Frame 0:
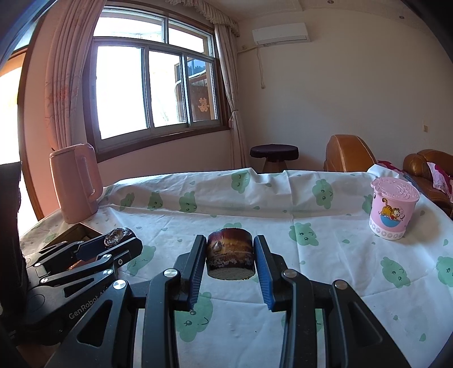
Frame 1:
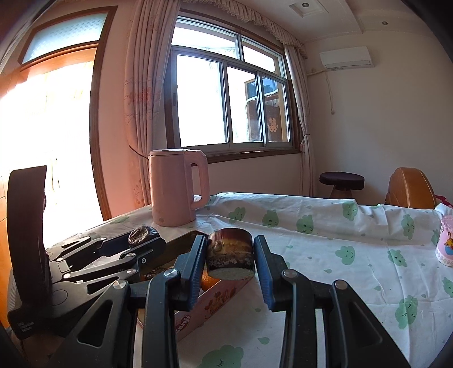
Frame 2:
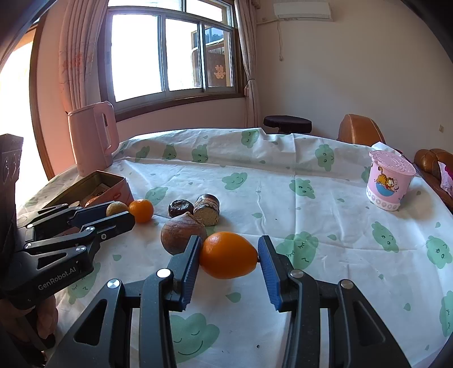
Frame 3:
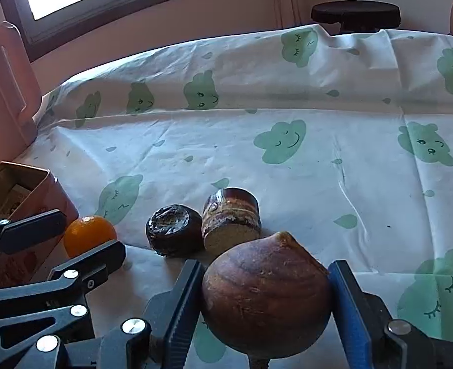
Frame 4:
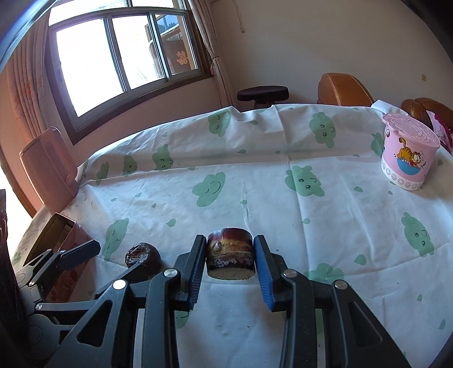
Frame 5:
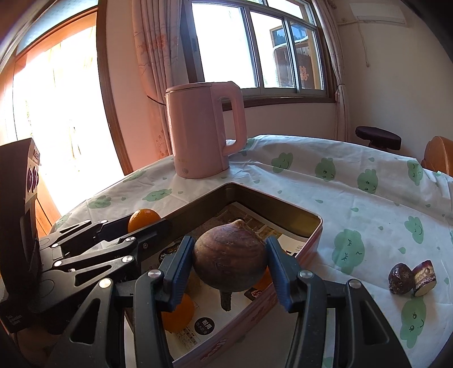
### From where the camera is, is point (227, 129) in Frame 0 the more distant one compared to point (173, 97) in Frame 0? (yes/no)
yes

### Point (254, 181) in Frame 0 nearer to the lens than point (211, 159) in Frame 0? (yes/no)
yes

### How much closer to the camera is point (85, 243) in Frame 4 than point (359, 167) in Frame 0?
0.75 m

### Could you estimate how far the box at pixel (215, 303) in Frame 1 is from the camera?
0.20 m

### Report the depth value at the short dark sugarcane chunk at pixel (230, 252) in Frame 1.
0.10 m

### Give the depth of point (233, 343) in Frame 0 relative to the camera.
0.12 m

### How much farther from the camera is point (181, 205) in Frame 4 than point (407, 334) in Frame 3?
0.16 m

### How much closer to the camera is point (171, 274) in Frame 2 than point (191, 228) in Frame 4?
0.11 m

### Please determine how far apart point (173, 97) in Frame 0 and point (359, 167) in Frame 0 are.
1.82 m

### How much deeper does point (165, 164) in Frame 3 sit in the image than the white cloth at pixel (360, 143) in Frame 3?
0.04 m

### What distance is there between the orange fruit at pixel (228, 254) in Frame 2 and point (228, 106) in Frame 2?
2.16 m

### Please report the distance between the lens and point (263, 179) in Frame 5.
0.34 m

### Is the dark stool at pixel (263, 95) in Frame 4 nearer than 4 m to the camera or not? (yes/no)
yes

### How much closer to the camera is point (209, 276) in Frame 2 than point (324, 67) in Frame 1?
1.60 m

